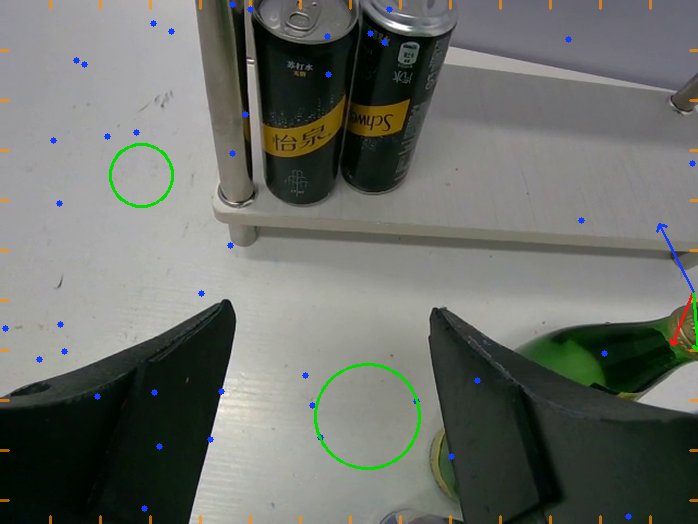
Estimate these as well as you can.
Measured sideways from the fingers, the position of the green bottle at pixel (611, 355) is 155 millimeters to the right.
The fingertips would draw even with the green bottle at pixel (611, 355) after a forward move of 34 millimeters.
